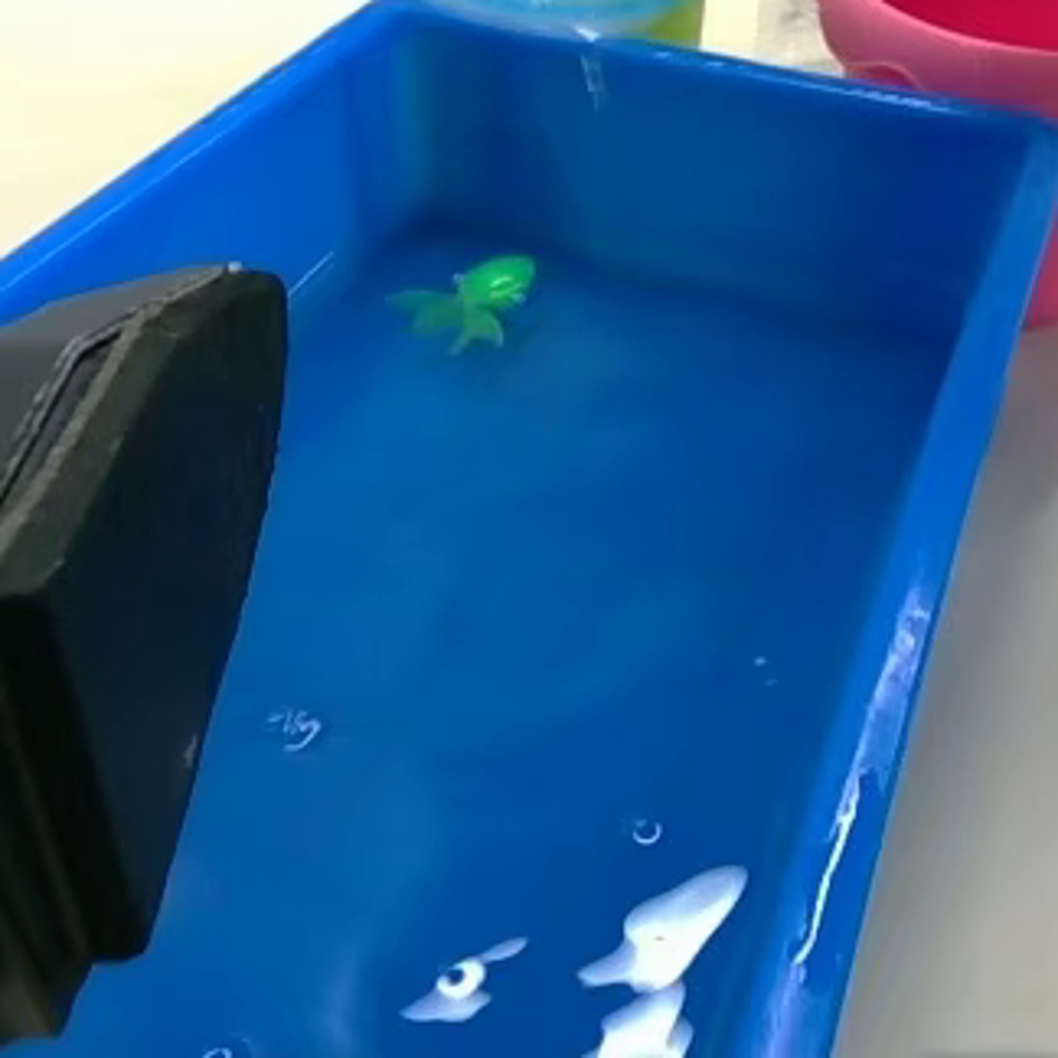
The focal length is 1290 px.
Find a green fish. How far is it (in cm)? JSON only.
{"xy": [491, 288], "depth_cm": 36.3}
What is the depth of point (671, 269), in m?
0.358
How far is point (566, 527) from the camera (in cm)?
29.4
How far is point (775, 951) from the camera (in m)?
0.156
